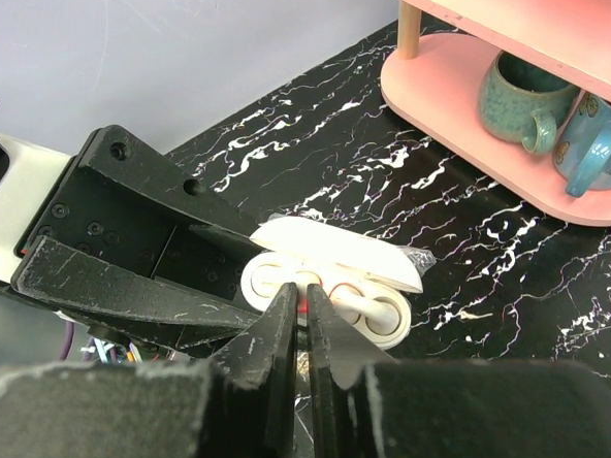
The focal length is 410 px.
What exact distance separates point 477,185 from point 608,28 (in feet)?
0.68

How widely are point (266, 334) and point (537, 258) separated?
0.45 metres

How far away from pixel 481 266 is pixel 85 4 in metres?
0.56

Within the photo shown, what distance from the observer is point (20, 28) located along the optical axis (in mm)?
466

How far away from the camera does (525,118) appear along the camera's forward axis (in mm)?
450

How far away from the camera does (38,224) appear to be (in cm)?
15.5

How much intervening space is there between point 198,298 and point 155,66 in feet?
1.72

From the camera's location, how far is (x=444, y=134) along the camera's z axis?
531 mm

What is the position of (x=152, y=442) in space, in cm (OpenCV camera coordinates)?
(-1.4, 1.9, 3.6)

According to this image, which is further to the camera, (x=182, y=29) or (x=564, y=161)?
(x=182, y=29)

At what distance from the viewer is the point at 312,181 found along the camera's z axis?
56.3 centimetres

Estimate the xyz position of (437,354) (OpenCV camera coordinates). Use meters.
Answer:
(0.140, 0.133, 0.426)

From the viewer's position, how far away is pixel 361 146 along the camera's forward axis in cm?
57.7

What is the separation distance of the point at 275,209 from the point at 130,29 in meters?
0.30

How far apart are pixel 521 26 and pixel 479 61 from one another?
0.22 metres

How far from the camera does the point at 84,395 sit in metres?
0.03

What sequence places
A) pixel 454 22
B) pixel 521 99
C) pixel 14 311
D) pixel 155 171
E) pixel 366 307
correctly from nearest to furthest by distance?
pixel 366 307 < pixel 155 171 < pixel 454 22 < pixel 521 99 < pixel 14 311

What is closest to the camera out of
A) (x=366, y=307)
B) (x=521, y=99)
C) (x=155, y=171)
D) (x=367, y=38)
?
(x=366, y=307)

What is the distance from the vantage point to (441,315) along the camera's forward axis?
445 mm

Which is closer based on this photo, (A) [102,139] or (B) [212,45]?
(A) [102,139]

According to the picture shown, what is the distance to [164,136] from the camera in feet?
2.16

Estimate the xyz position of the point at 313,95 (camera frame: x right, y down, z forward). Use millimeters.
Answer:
(12, -211, 644)

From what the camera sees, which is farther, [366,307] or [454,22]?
[454,22]
